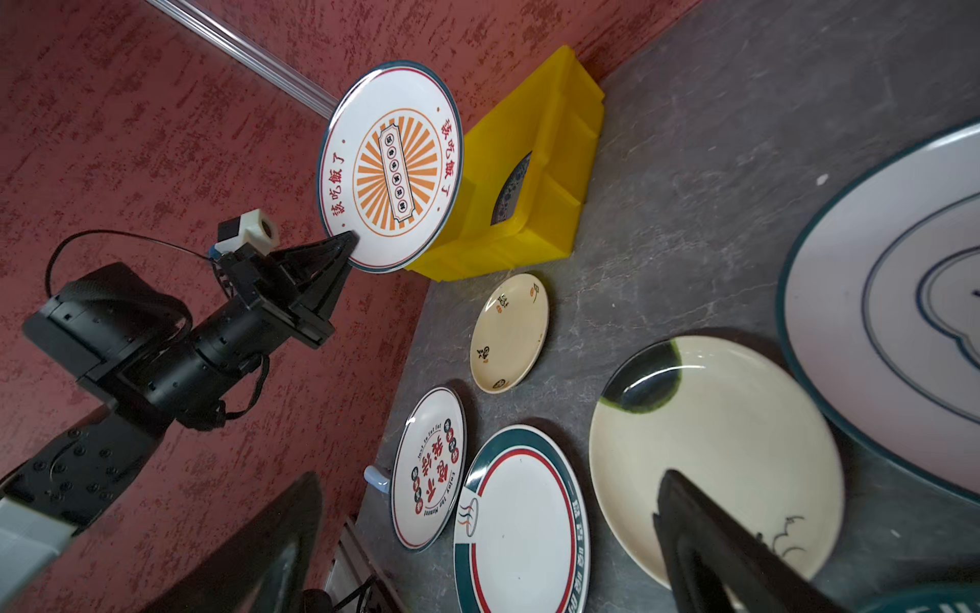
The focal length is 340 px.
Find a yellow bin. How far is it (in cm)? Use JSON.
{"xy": [546, 122], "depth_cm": 39.1}
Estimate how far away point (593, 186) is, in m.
0.44
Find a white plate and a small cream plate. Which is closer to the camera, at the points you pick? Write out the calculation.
White plate: at (719, 418), depth ≈ 23.4 cm
Small cream plate: at (512, 324), depth ≈ 46.5 cm
Comparison: 23.4 < 46.5
Closer to the camera: white plate
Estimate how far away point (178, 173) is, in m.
0.60
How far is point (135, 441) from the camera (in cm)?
25.7
